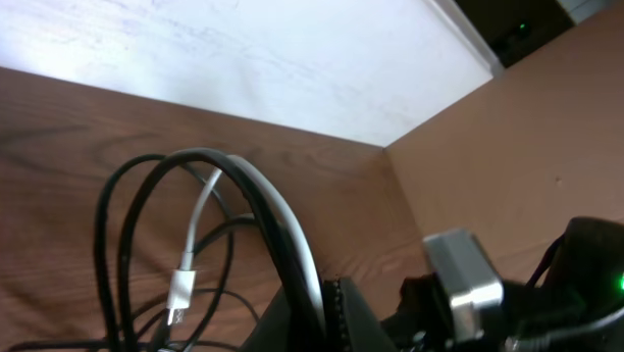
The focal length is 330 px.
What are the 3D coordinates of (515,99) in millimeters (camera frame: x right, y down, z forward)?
(503, -189, 802)

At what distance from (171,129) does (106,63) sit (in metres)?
0.119

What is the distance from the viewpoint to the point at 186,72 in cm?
48.6

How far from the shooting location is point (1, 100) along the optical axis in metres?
0.366

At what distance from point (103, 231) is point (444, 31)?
617 mm

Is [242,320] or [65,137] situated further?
[242,320]

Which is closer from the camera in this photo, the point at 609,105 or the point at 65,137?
the point at 65,137

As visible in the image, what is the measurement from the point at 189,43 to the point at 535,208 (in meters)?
0.802

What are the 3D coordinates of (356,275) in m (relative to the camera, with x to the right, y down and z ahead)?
(0.089, 0.198, 0.655)

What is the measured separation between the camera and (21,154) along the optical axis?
0.356 m

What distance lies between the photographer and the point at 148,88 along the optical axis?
48.7 centimetres

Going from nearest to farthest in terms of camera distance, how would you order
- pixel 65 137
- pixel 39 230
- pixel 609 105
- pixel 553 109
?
pixel 39 230 < pixel 65 137 < pixel 609 105 < pixel 553 109

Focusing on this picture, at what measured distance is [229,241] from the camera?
487 mm

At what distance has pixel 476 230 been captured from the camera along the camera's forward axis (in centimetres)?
85.0

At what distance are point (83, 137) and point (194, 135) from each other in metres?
0.155

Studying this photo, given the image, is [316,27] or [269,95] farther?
[269,95]

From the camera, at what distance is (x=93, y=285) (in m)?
0.347

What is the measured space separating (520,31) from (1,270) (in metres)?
1.049

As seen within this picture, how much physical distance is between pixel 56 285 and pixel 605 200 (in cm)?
94.1

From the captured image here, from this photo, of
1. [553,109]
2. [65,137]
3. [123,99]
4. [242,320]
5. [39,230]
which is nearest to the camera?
[39,230]

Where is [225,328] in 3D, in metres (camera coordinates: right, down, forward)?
(-0.110, 0.195, 0.424)

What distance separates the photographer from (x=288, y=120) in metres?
0.707

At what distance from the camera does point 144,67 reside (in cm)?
45.1
